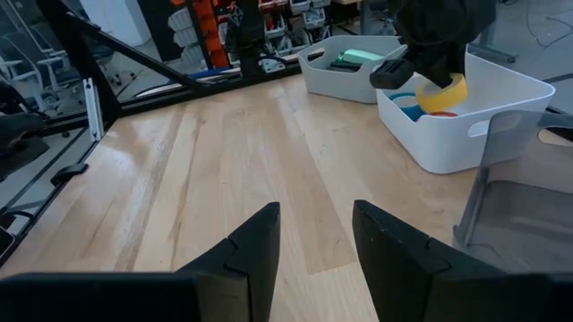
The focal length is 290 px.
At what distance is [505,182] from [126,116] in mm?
780

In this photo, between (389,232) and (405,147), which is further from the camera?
(405,147)

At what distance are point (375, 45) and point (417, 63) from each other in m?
0.277

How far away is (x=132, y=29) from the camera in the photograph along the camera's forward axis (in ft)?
13.933

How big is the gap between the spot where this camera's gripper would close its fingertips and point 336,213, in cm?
22.9

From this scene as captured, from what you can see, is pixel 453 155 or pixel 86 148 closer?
pixel 453 155

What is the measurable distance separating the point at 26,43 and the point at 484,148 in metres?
4.810

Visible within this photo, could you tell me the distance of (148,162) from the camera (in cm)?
51.2

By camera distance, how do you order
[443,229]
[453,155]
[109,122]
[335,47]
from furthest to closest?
1. [109,122]
2. [335,47]
3. [453,155]
4. [443,229]

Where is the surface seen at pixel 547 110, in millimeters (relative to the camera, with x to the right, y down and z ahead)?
(344, -68, 377)

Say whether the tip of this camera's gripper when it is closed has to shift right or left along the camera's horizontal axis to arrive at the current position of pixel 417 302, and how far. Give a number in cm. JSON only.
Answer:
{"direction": "right", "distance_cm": 1.8}

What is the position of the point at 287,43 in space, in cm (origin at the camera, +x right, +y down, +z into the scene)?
(0.8, -94.9, 230.0)

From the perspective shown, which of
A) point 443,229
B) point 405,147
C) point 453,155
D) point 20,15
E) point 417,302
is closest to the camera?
point 417,302

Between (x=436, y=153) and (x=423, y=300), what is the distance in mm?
313

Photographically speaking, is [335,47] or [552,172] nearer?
[552,172]

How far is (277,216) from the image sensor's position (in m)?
0.091

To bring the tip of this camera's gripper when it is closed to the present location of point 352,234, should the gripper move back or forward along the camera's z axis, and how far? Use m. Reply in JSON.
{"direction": "forward", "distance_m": 0.192}

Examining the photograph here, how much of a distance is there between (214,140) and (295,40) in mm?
2072

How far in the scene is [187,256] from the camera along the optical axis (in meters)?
0.320

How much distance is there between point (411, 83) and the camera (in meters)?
0.461

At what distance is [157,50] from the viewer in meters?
3.815

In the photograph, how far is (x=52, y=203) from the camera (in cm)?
46.1

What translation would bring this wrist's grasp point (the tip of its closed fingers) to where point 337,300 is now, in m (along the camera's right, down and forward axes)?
(0.033, 0.101, 0.138)

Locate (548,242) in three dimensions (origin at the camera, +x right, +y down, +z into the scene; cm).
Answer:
(22.9, 7.1, 25.1)

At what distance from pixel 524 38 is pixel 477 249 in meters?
3.796

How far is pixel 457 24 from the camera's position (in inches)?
11.98

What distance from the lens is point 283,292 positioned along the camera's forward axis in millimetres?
264
